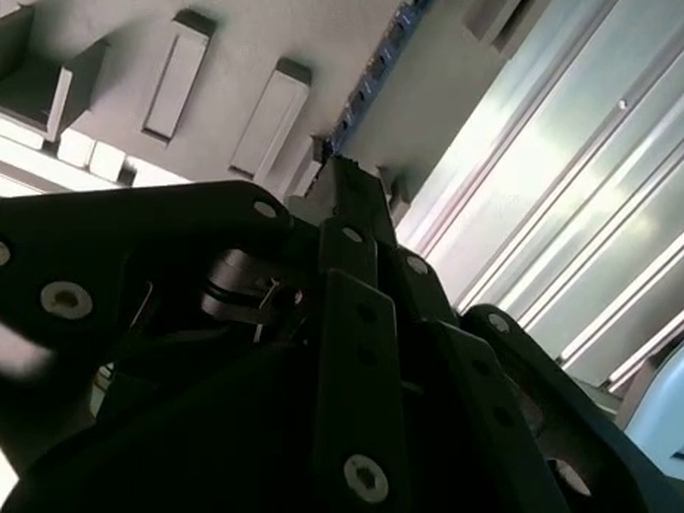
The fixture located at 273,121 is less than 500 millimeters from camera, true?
yes

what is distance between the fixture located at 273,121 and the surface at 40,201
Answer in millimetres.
181

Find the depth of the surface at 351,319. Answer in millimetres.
94

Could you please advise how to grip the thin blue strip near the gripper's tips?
Pinch it gently by its narrow sides.

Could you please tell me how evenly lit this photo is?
The lighting is uneven, with the gripper in deep shadow and bright glare on the metal surfaces behind it.

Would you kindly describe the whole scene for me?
A black mechanical gripper with several visible screws fills the lower part of the view, and its tips meet near a thin blue strip with a row of openings. Behind it is a grey surface with raised rectangular blocks, and a shiny ridged metal panel is on the right. Part of a light blue object shows at the right edge.

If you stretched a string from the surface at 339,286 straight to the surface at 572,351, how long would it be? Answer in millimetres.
305

